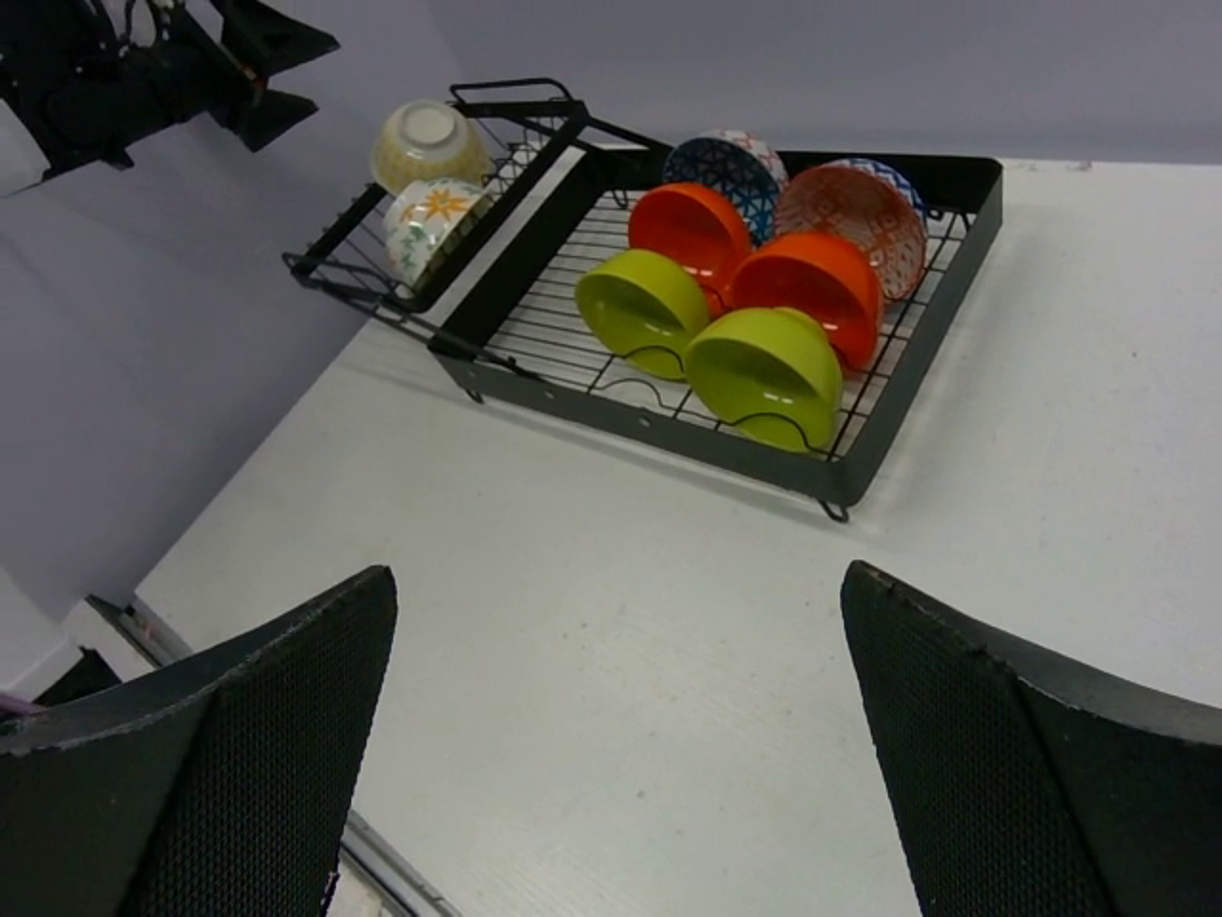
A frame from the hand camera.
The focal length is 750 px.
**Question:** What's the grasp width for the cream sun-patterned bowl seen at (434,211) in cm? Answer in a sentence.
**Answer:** The width of the cream sun-patterned bowl seen at (434,211) is 8.8 cm.

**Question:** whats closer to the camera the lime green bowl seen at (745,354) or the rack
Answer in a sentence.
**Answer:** When the lime green bowl seen at (745,354) and the rack are compared by distance to the camera, the closer is the lime green bowl.

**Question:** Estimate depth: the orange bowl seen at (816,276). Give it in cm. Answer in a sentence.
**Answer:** Looking through the camera, the orange bowl seen at (816,276) is about 48.7 cm away.

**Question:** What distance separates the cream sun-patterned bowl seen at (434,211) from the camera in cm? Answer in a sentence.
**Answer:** The range from the camera to the cream sun-patterned bowl seen at (434,211) is 60.0 cm.

